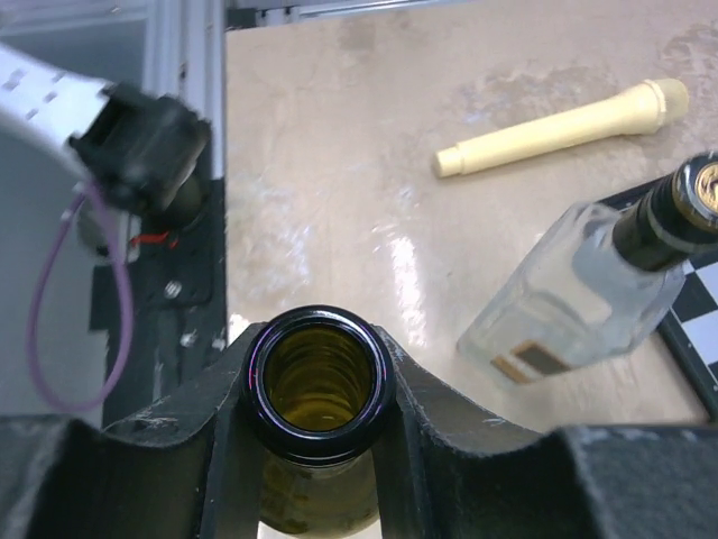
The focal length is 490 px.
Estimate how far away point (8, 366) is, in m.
0.441
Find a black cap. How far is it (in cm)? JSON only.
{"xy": [705, 201], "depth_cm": 15.8}
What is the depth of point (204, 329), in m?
0.442
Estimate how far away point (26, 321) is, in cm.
45.4
